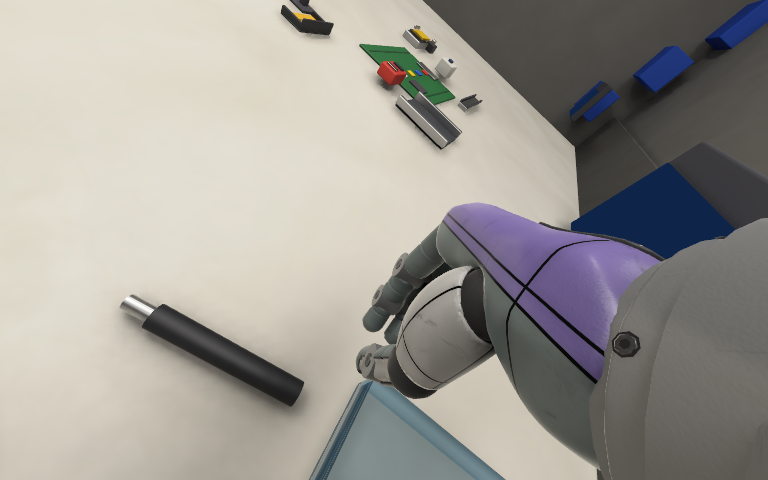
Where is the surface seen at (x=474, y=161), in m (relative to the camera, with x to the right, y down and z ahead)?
(0.232, -0.201, 0.761)

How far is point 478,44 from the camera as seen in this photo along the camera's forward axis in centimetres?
325.8

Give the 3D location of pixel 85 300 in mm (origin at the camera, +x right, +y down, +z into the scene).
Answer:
(-208, 42, 207)

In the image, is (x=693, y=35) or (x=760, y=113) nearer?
(x=760, y=113)

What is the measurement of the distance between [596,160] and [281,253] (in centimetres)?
283.8

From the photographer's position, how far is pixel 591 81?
2.96 m

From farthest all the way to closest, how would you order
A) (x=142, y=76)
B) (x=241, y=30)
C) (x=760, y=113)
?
1. (x=760, y=113)
2. (x=241, y=30)
3. (x=142, y=76)

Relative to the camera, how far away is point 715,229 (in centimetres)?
43.1

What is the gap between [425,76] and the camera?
0.92m

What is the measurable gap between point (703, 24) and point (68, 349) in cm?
409.7

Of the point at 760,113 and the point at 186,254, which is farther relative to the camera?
the point at 760,113

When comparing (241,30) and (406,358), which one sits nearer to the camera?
(406,358)

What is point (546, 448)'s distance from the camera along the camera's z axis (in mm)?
355

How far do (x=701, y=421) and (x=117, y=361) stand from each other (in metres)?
0.28

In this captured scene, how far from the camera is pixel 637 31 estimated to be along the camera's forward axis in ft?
8.72

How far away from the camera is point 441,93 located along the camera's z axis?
2.980 feet

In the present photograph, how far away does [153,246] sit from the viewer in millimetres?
249

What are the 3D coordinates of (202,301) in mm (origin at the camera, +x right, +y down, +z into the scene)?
(-150, 51, 246)

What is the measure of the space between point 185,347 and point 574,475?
1.463 ft

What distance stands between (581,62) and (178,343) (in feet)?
12.75

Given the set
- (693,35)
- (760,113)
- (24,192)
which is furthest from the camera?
(693,35)

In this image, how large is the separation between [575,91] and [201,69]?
368.7 cm

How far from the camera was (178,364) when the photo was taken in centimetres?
21.4
